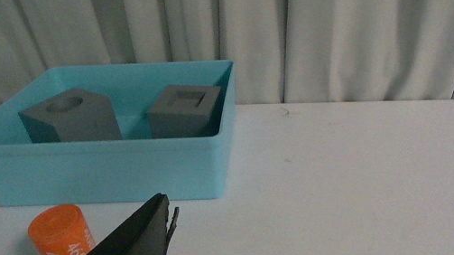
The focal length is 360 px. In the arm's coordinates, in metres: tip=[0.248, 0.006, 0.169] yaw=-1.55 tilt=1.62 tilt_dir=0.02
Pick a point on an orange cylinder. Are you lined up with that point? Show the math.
Orange cylinder: at (60, 233)
Going straight down, the gripper lands: below the image
Offset right in the image ≈ -0.208 m
Offset up in the image ≈ 0.163 m
Image right, in the arm's axes = (cos(yaw), sin(yaw)) = (cos(-1.55), sin(-1.55)) = (0.021, -1.000)
Image up, in the arm's axes = (-sin(yaw), cos(yaw)) = (1.000, 0.021)
Move = offset right × image right + offset up × image up = -0.208 × (0.021, -1.000) + 0.163 × (1.000, 0.021) = (0.159, 0.211) m
Goal = tip + move = (0.248, 0.006) + (0.159, 0.211) = (0.407, 0.217) m
Distance to move = √(0.159² + 0.211²) = 0.264 m
Lined up (within 0.02 m)? 0.264 ≥ 0.02, so no
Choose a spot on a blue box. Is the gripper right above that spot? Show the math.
Blue box: at (58, 181)
Going straight down, the gripper lands: below the image
Offset right in the image ≈ -0.282 m
Offset up in the image ≈ 0.282 m
Image right, in the arm's axes = (cos(yaw), sin(yaw)) = (cos(-1.55), sin(-1.55)) = (0.021, -1.000)
Image up, in the arm's axes = (-sin(yaw), cos(yaw)) = (1.000, 0.021)
Move = offset right × image right + offset up × image up = -0.282 × (0.021, -1.000) + 0.282 × (1.000, 0.021) = (0.276, 0.288) m
Goal = tip + move = (0.248, 0.006) + (0.276, 0.288) = (0.524, 0.294) m
Distance to move = √(0.276² + 0.288²) = 0.399 m
Lined up (within 0.02 m)? 0.399 ≥ 0.02, so no
